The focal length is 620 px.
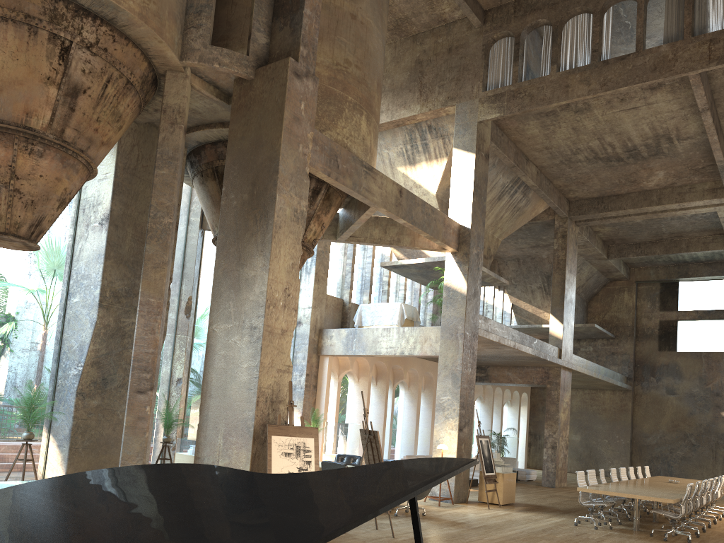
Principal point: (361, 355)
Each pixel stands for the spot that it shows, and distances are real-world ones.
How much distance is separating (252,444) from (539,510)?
8.23 metres

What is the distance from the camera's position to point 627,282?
27941mm

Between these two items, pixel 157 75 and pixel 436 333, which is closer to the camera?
pixel 157 75

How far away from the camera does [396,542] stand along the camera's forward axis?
8770 millimetres

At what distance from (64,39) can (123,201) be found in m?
3.09

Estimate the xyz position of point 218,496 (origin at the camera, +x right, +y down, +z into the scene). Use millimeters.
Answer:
(-347, 340, 1497)

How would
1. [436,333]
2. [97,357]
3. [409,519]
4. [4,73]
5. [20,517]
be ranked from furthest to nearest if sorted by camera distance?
[436,333] > [409,519] > [97,357] > [4,73] > [20,517]

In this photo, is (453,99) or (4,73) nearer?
(4,73)

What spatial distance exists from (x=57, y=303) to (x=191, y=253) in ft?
104

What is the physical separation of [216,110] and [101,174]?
2.25m

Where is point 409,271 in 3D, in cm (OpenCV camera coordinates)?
(141, -250, 1858)

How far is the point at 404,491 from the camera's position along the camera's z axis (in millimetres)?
1412

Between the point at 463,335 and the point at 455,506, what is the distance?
376cm

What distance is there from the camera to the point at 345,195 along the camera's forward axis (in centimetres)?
1235

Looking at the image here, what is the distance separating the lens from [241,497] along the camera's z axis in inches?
58.1

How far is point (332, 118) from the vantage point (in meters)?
10.8

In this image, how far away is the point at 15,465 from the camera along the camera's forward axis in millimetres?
35991

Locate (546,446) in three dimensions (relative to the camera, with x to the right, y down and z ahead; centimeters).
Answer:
(591, 292, 1992)

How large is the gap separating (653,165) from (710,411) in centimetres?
1293

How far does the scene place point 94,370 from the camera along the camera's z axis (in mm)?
10143

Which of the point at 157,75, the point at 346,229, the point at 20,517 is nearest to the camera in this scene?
the point at 20,517

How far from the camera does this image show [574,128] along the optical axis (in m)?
15.6

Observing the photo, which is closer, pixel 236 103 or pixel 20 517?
pixel 20 517
